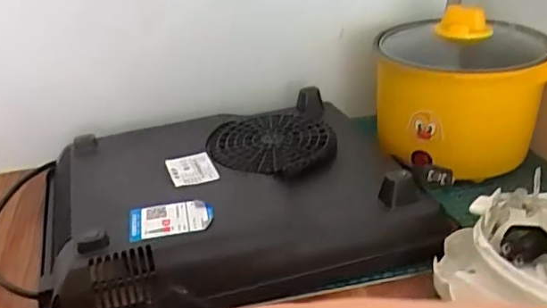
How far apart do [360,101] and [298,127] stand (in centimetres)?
24.6

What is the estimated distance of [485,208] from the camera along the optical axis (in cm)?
43.6

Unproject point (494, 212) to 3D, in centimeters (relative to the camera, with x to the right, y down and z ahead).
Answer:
(16.3, 4.4, 43.5)

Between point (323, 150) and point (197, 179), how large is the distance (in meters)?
0.121

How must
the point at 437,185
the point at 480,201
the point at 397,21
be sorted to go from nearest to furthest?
1. the point at 480,201
2. the point at 437,185
3. the point at 397,21

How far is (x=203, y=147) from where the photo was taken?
56.2 centimetres

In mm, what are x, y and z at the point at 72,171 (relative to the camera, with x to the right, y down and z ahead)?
(-201, 18, 578)

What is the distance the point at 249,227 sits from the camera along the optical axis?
0.444m

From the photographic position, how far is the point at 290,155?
1.769 feet

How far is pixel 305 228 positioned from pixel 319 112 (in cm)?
21.5

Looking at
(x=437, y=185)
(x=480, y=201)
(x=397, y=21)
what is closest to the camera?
(x=480, y=201)

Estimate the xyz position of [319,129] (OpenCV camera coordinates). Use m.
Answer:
(0.045, -0.024, 0.585)

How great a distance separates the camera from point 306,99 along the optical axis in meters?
0.628

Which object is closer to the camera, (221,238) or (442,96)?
(221,238)

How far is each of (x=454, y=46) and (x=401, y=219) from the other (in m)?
0.218

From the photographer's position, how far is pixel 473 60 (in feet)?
2.017

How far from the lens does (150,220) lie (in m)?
0.464

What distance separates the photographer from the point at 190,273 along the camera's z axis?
1.501 feet

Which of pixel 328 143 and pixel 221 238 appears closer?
pixel 221 238

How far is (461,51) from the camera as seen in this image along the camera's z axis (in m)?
0.605

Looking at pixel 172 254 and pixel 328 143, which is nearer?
pixel 172 254

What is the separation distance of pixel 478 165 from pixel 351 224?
0.208 metres

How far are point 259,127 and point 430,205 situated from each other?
0.196 metres
